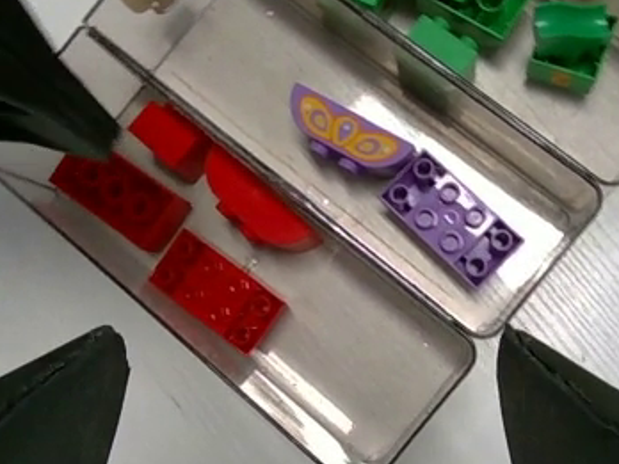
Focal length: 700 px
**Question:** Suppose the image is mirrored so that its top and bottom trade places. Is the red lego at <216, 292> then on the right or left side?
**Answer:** Left.

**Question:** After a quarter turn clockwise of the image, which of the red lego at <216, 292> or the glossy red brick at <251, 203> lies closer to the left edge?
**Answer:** The red lego.

